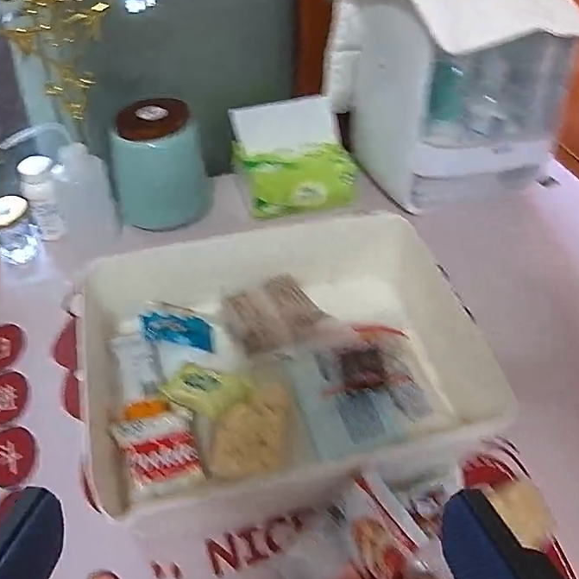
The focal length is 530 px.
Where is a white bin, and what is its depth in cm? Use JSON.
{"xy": [457, 321], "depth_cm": 41.9}
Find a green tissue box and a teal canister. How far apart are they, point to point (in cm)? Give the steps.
Green tissue box: pixel (293, 166), depth ≈ 58.4 cm
Teal canister: pixel (161, 166), depth ≈ 54.3 cm
Difference across the image ≈ 14.6 cm
Depth difference = 58.4 − 54.3 = 4.1 cm
Distance = √(difference across the image² + depth difference²) = √(14.6² + 4.1²) = 15.2 cm
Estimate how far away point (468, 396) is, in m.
0.417
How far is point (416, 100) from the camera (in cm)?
48.7
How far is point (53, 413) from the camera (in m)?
0.465
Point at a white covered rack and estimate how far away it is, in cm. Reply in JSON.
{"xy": [457, 88], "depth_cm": 49.8}
